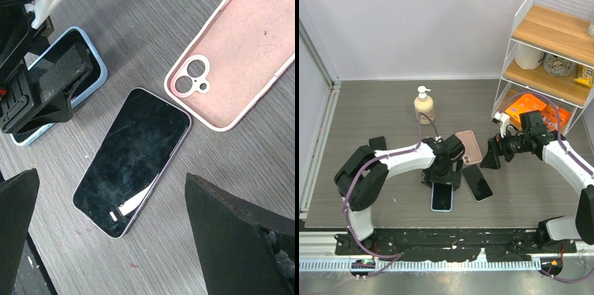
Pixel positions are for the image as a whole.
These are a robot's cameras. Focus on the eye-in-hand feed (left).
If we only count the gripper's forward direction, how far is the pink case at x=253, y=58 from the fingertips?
0.117 m.

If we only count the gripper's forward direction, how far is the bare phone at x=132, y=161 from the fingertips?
0.077 m.

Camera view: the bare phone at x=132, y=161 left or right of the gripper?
Right.

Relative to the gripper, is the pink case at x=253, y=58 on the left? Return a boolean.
False

